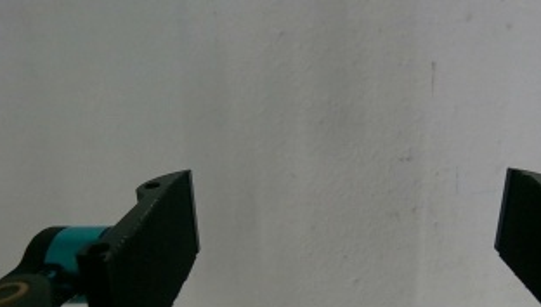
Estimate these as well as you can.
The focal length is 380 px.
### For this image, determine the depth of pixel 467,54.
The depth is 170 mm.

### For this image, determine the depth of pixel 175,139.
The depth is 163 mm.

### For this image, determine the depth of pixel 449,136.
The depth is 175 mm.

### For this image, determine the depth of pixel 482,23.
The depth is 169 mm.

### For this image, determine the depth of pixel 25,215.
The depth is 161 mm.

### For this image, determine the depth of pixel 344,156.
The depth is 171 mm.

